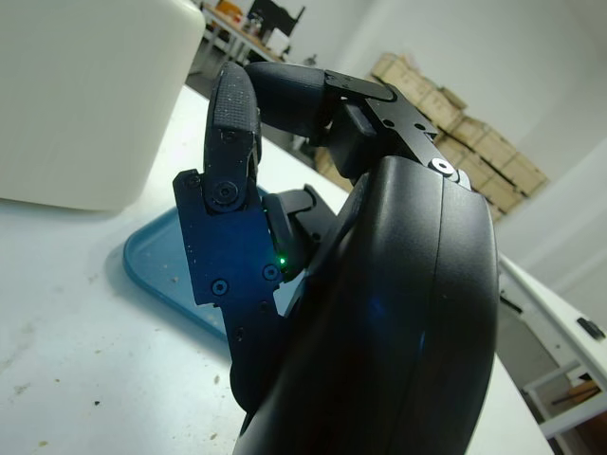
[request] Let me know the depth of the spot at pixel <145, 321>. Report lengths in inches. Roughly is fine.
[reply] It's 7 inches away.
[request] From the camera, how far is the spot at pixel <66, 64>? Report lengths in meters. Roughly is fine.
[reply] Looks like 0.15 meters.
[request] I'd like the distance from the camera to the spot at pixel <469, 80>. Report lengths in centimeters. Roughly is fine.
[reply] About 290 centimeters.
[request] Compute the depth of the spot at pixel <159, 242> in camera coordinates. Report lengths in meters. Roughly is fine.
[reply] 0.24 meters, roughly.
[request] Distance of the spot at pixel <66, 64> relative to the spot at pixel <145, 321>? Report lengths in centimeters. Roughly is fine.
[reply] ~16 centimeters
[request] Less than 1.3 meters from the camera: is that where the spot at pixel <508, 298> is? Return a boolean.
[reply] False
